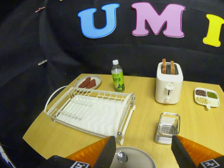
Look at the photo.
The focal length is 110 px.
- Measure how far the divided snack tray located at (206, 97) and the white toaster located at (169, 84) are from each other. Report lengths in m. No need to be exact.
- 0.27 m
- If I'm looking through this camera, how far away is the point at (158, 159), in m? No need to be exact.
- 0.27 m
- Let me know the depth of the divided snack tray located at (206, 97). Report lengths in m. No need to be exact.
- 0.45 m
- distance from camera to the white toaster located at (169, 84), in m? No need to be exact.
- 0.44 m
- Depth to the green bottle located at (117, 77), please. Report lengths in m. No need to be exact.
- 0.60 m
